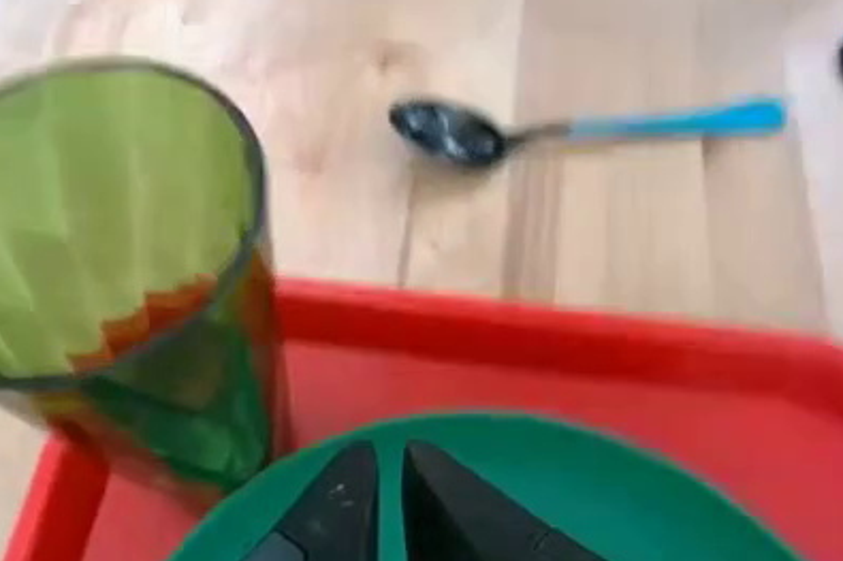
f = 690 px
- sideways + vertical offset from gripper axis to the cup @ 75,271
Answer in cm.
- Left by 8.5 centimetres, up by 1.0 centimetres
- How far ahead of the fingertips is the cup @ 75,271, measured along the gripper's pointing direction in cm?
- 10.4 centimetres
